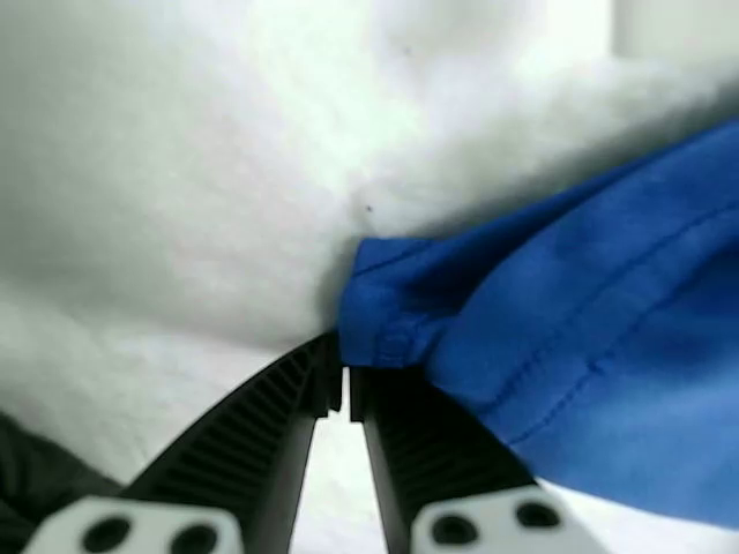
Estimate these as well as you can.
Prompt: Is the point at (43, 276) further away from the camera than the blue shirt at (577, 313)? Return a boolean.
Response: true

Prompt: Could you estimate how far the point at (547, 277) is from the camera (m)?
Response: 0.103m

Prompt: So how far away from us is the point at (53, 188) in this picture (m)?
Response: 0.108m

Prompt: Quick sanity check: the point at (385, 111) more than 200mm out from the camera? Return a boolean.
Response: false

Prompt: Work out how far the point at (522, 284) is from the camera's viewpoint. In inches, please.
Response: 4.1in

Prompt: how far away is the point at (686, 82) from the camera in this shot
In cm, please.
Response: 9.6cm

